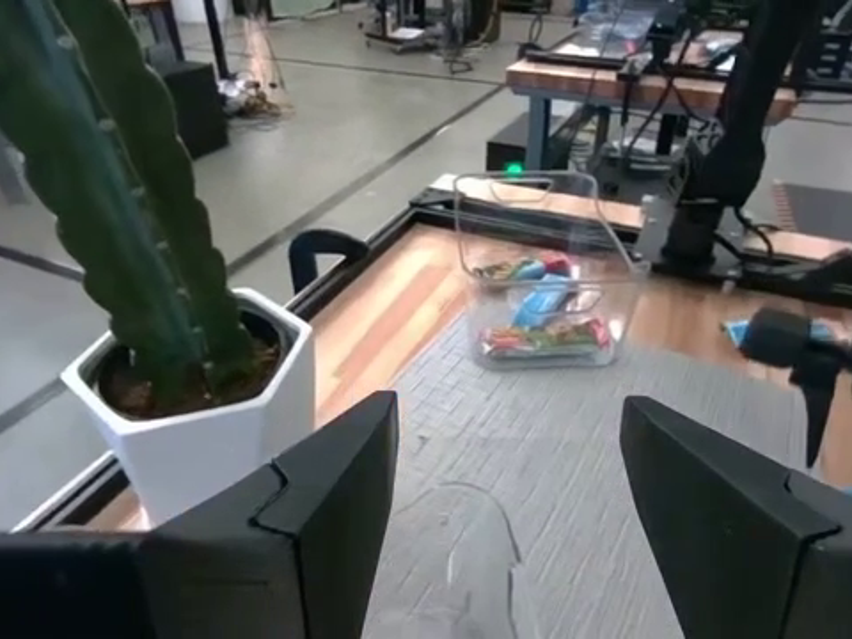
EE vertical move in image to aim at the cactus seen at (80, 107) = up
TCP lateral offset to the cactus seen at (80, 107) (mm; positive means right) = -174
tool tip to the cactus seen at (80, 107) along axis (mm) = 159
